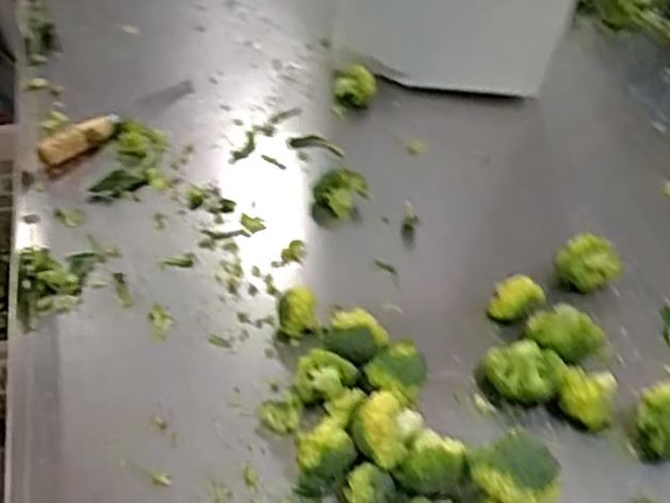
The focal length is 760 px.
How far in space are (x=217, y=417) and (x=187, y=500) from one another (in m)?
0.071

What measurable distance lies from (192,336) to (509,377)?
0.268 meters

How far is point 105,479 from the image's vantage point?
1.822 ft

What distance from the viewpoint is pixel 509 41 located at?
2.804ft

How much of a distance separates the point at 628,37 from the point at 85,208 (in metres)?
0.756

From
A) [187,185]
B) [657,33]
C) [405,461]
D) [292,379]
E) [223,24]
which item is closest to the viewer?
[405,461]

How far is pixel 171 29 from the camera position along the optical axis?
920 mm

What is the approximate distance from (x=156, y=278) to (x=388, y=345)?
0.725 ft

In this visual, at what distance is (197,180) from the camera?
774 millimetres

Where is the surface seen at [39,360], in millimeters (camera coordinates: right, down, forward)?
(-244, 90, 621)

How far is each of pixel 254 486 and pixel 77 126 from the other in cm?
42.5

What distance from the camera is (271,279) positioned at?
0.699 m

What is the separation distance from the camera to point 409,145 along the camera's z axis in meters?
0.837

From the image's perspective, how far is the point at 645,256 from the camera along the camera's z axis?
80.8cm

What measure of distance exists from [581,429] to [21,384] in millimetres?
462

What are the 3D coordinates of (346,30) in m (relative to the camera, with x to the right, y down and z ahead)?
(0.012, -0.250, 0.861)

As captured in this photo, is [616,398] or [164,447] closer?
[164,447]

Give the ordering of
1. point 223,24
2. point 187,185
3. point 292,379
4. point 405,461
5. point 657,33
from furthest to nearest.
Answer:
point 657,33
point 223,24
point 187,185
point 292,379
point 405,461

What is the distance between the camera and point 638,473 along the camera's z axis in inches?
24.82

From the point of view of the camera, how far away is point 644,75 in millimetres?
1001

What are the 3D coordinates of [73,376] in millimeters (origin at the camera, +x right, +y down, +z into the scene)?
(-213, 102, 614)

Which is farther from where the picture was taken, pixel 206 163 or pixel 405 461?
pixel 206 163

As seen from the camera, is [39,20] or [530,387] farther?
[39,20]
